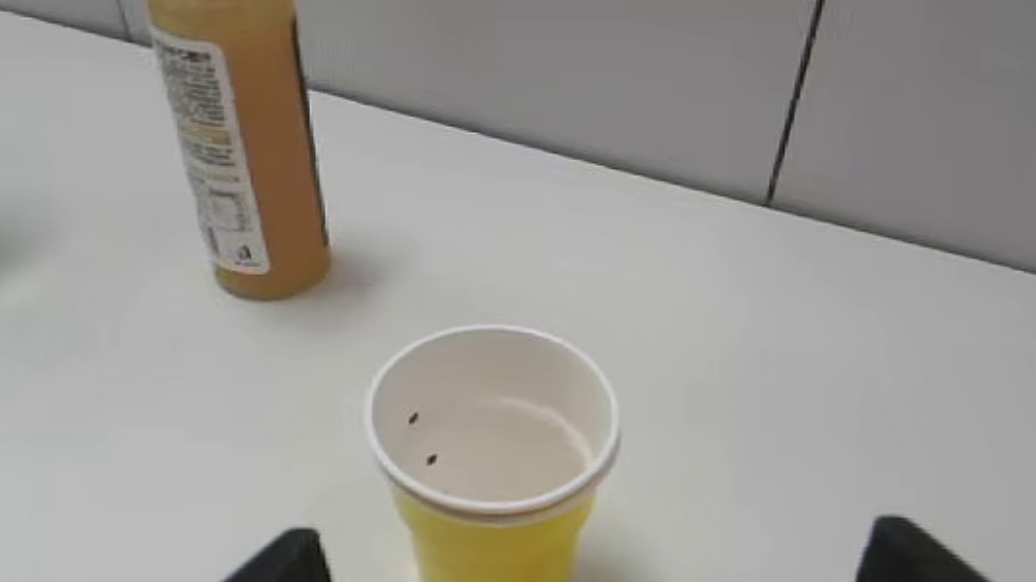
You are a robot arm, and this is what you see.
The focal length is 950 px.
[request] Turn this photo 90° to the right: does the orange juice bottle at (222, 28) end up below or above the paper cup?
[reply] above
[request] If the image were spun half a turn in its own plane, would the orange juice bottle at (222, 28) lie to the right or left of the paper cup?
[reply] right
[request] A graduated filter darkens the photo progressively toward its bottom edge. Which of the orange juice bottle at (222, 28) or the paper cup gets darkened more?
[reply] the paper cup
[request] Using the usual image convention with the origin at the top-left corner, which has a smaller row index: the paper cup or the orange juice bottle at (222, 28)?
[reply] the orange juice bottle
